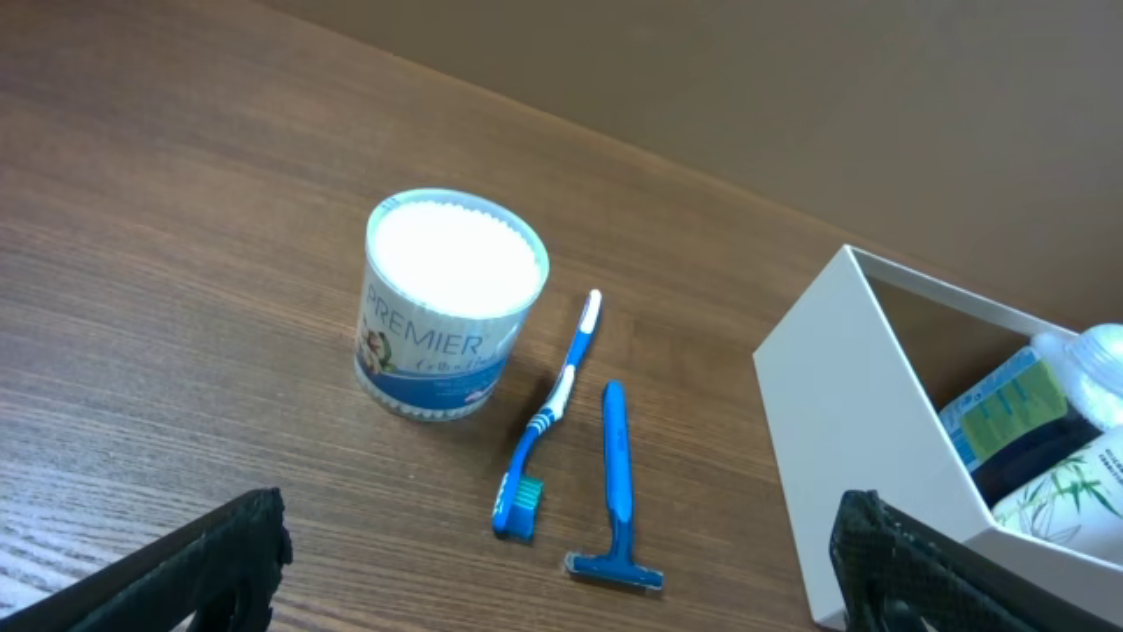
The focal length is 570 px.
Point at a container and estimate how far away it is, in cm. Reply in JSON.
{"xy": [434, 343], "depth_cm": 23.5}
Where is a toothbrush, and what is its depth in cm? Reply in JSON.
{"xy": [520, 488], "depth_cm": 25.4}
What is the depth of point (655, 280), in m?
0.430
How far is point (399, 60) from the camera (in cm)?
54.9
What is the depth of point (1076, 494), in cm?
28.5
